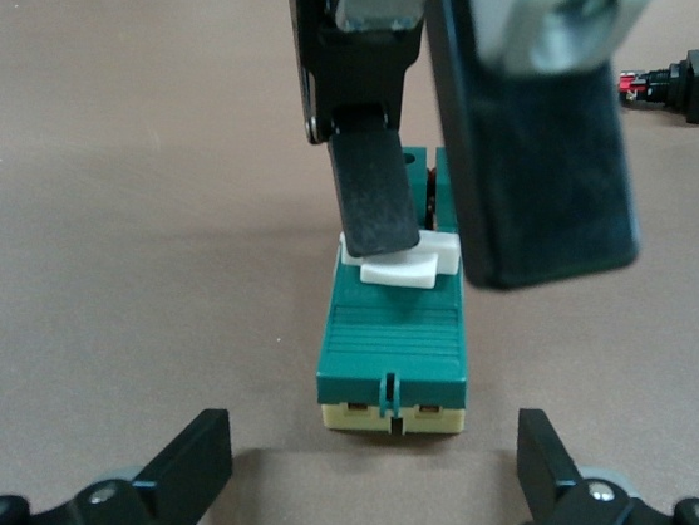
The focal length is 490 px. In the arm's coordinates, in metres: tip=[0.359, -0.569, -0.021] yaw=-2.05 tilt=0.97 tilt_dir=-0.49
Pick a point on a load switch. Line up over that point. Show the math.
Load switch: at (394, 337)
Going straight down, the gripper lands at: (374, 438)
Gap right in the image ≈ 0.007 m
Gap up in the image ≈ 0.008 m
Image right, in the arm's axes = (cos(yaw), sin(yaw)) = (cos(-2.05), sin(-2.05)) = (-0.461, -0.887)
Image up, in the arm's axes = (-sin(yaw), cos(yaw)) = (0.887, -0.461)
Move = gap right * image right + gap up * image up = 0.007 * (-0.461, -0.887) + 0.008 * (0.887, -0.461) = (0.004, -0.010) m
Goal = tip + move = (0.359, -0.569) + (0.004, -0.010) = (0.363, -0.579) m
Distance to move = sqrt(0.004^2 + (-0.010)^2) = 0.011 m
Lined up already (within 0.02 m)? 0.011 < 0.02, so yes
